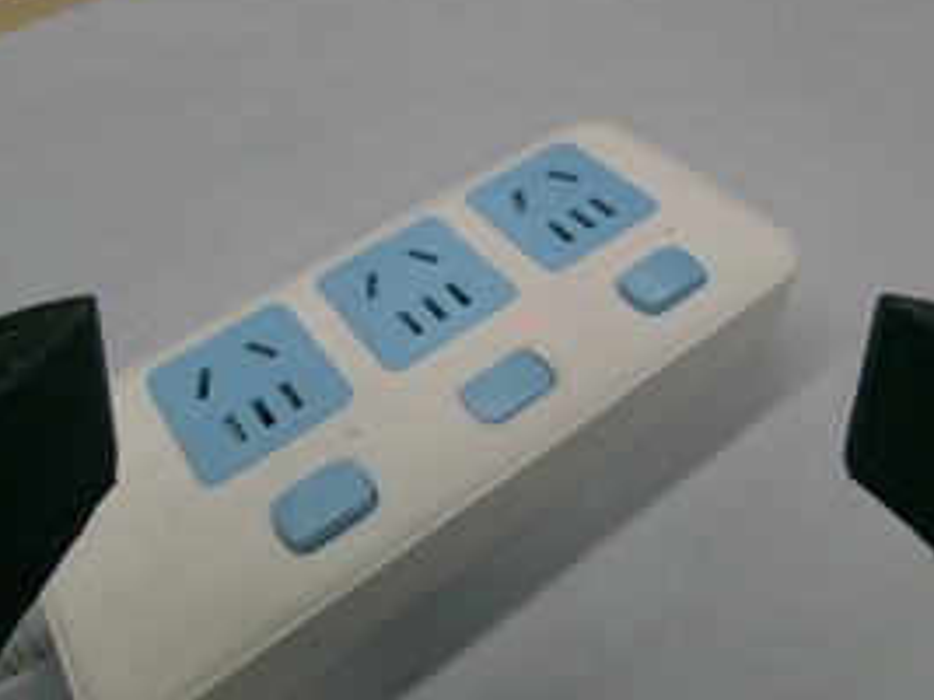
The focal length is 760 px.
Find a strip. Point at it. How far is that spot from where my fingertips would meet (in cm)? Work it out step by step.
Where the fingertips would meet: pixel (488, 362), depth: about 11.4 cm
Strip: pixel (435, 400), depth: about 14.8 cm
Forward = object depth - fingertip depth = 14.8 - 11.4 = 3.4 cm
Right of the fingertips: about -0.7 cm
Down from the fingertips: about 1.0 cm
Straight-line distance = sqrt(forward^2 + right^2 + down^2) = sqrt(3.4^2 + (-0.7)^2 + 1.0^2) = 3.6 cm
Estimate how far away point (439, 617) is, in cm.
15.0
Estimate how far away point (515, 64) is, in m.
0.27
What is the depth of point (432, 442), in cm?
14.3
